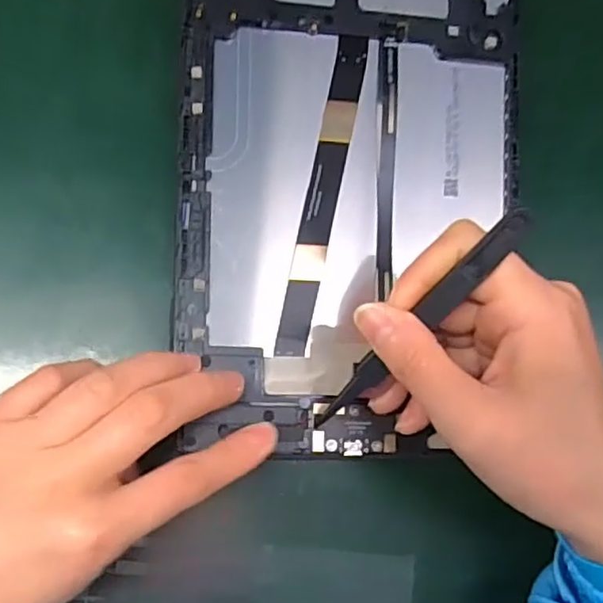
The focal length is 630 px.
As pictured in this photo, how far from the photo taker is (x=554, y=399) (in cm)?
21.0

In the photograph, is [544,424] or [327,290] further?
[327,290]

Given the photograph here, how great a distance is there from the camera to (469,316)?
23.8 cm

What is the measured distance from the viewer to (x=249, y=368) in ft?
0.87

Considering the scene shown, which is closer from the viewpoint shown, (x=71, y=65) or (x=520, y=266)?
(x=520, y=266)

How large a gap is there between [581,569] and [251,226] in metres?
0.20

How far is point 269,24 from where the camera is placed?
294mm

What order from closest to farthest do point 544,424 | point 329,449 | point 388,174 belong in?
point 544,424, point 329,449, point 388,174

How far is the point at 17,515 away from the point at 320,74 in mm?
219

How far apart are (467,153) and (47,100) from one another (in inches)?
7.43

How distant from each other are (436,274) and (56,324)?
165 mm

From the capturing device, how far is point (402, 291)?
234 millimetres

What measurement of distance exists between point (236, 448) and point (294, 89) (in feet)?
0.52

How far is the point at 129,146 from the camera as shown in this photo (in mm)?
292

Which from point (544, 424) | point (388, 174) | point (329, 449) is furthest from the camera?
point (388, 174)

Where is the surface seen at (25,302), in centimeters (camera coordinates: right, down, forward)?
(-12.1, 0.1, 27.5)

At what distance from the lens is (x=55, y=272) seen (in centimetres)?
27.9

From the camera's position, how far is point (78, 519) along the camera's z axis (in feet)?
0.67

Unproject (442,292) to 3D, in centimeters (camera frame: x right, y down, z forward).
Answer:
(4.9, -0.2, 22.7)

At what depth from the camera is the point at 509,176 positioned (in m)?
0.30

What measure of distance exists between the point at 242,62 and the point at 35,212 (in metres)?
0.11

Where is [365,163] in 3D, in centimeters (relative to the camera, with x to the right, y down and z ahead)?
(2.8, -5.9, 29.2)

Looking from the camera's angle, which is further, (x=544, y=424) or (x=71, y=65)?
(x=71, y=65)
